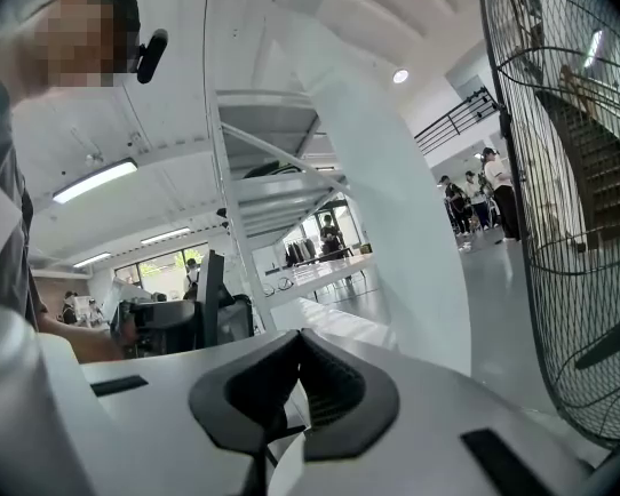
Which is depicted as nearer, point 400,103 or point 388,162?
point 388,162

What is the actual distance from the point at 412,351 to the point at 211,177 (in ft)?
10.545

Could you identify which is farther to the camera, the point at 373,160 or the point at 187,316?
the point at 373,160

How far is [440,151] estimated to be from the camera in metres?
3.783

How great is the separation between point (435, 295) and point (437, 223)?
240 mm

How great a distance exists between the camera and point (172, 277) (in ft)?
12.780

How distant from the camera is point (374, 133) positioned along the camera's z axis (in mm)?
496

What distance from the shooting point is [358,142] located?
547 mm

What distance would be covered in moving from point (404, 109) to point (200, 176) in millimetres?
5424

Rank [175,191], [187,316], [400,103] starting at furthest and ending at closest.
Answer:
[400,103] > [175,191] > [187,316]

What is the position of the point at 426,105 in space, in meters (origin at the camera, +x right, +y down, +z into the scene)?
(3.144, -3.802, 3.329)

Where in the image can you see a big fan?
[579,185]

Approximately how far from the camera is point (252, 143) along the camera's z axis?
57.8cm

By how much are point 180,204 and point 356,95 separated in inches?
139.99

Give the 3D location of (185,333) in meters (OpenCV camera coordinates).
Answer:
(-0.159, 0.110, 0.180)

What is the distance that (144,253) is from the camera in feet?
12.000

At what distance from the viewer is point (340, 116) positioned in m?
0.567

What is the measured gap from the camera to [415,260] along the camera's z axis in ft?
1.649
